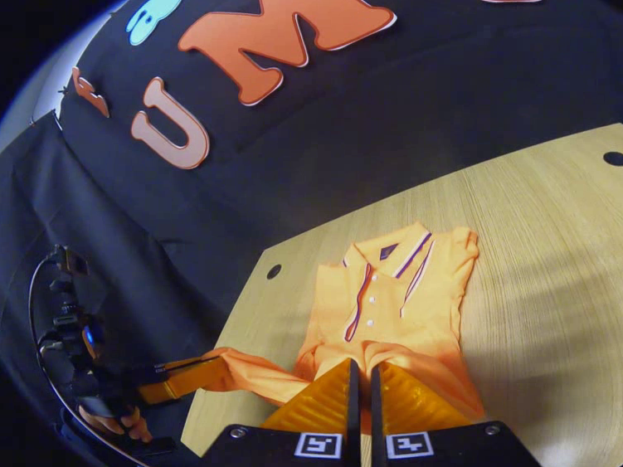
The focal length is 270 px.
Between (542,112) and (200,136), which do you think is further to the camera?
(200,136)

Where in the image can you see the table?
(615,277)

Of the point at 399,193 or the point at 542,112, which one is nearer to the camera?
the point at 542,112

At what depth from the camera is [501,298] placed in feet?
0.72

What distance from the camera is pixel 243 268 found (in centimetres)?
92.2

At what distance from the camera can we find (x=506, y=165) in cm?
36.9

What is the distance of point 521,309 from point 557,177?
257mm

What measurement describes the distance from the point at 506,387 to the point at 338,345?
216 millimetres

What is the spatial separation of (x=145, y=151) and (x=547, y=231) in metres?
0.98

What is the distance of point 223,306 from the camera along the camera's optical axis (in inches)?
38.52

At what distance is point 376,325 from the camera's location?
308 mm

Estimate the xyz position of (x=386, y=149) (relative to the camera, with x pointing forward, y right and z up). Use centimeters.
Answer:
(48.9, 14.2, 19.0)

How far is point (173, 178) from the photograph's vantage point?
0.74m

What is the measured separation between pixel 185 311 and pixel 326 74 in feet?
3.11

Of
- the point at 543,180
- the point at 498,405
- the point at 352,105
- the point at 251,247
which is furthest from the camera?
the point at 251,247

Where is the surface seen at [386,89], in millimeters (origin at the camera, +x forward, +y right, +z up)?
(396, 117, 293)

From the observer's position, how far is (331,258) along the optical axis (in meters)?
0.53

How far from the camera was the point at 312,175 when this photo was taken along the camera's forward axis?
59.9 cm
